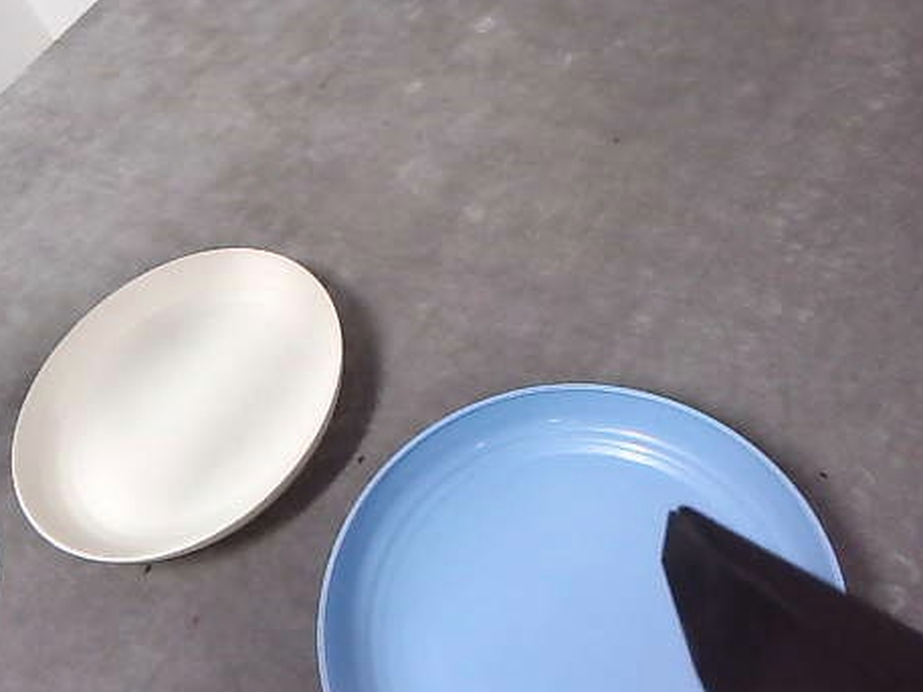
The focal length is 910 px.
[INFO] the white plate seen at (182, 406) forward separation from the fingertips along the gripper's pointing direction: 36.0 cm
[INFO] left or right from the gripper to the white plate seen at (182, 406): left
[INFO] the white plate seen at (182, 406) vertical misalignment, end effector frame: 16.1 cm down
